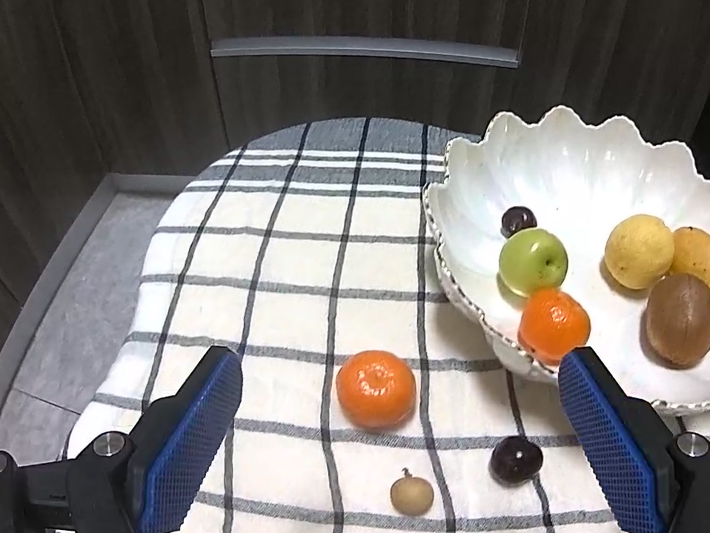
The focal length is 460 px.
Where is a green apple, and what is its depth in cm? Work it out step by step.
Location: (533, 262)
Edge pixels: (497, 273), (564, 249)
Apparent size = sqrt((564 - 497)^2 + (273 - 249)^2) = 71 px
Actual size ≈ 5.0 cm
Distance from the camera = focal length * actual size / apparent size = 460 * 5.0 / 71 = 32.4 cm
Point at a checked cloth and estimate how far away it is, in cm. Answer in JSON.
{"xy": [271, 290], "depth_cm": 32.8}
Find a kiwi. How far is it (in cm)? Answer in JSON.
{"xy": [681, 318], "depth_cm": 26.0}
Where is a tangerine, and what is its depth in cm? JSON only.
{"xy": [376, 388], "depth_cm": 24.2}
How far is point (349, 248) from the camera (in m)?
0.361
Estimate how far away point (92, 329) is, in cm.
81.3
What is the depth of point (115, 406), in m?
0.247
